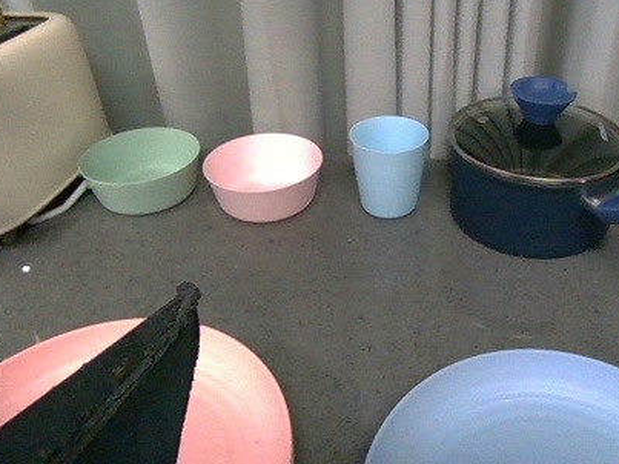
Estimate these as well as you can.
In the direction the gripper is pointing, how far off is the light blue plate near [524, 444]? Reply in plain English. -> The approach-axis offset between the TCP and the light blue plate near [524, 444] is 6.7in.
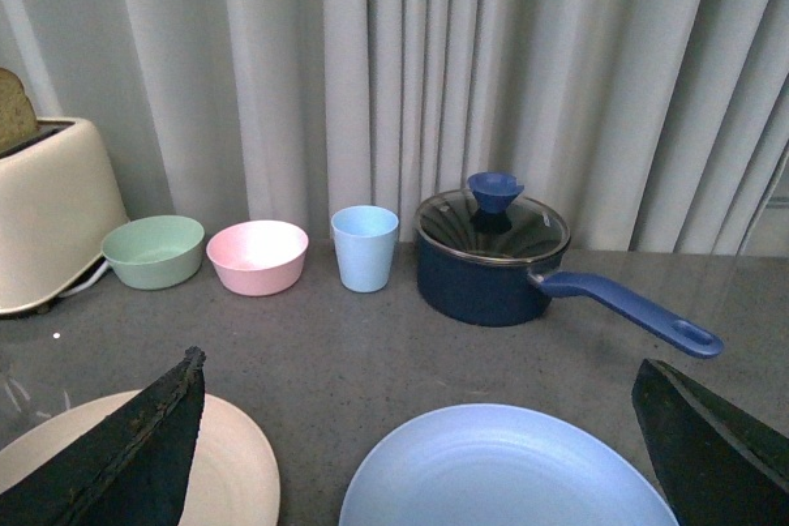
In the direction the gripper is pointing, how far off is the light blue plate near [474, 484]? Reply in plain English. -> The approach-axis offset between the TCP and the light blue plate near [474, 484] is 6.7in.
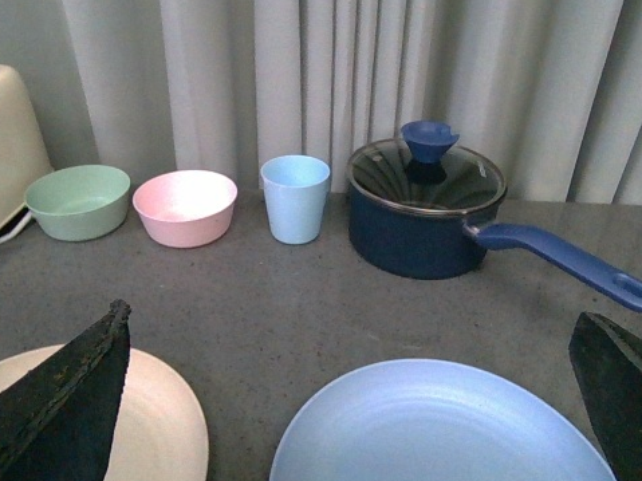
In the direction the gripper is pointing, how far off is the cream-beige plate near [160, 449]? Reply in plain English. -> The approach-axis offset between the TCP and the cream-beige plate near [160, 449] is 6.2in.
